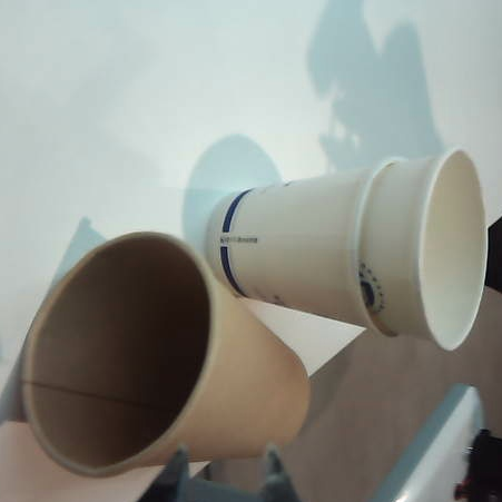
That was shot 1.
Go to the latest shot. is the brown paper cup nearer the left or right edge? left
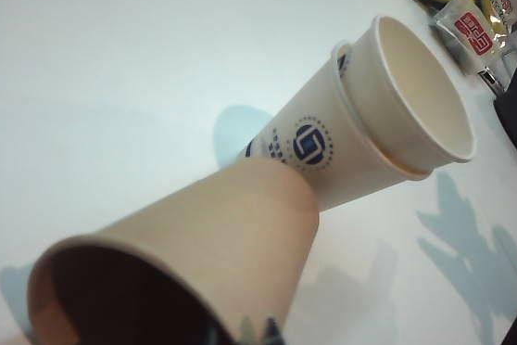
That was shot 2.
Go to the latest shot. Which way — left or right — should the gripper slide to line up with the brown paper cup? left
